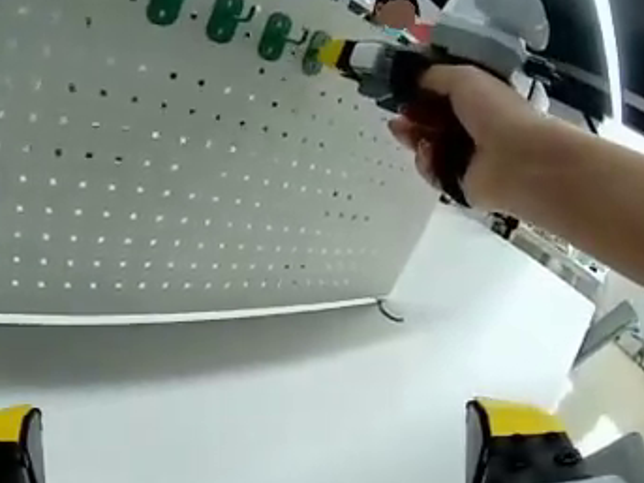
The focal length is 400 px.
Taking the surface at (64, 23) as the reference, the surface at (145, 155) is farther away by 9.7 centimeters.
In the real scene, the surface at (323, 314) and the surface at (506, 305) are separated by 64.5 centimeters, point to point.
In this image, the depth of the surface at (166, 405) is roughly 31.4 centimeters.
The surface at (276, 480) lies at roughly 29.5 centimeters from the camera.
